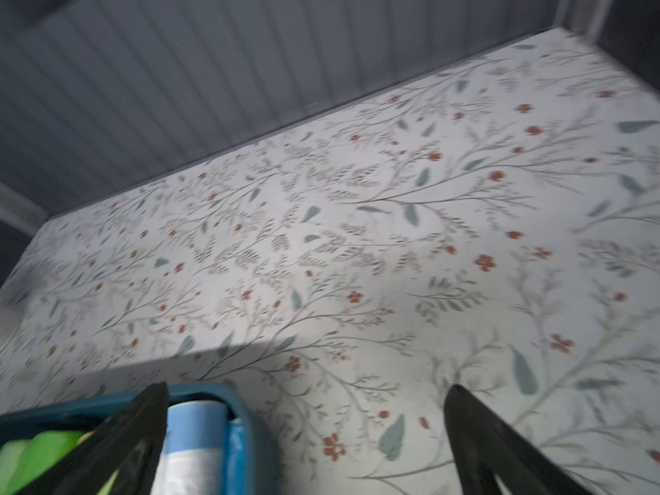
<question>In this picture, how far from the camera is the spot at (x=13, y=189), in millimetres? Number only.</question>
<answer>617</answer>
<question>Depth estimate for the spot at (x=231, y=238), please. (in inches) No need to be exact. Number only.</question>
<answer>16</answer>
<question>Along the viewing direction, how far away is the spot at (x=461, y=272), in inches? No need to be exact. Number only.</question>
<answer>11</answer>
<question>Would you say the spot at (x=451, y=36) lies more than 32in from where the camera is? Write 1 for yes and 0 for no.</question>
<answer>0</answer>
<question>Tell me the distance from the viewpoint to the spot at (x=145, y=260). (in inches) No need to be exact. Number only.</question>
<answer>18</answer>
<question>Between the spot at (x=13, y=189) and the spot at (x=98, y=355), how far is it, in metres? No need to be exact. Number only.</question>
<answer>0.59</answer>
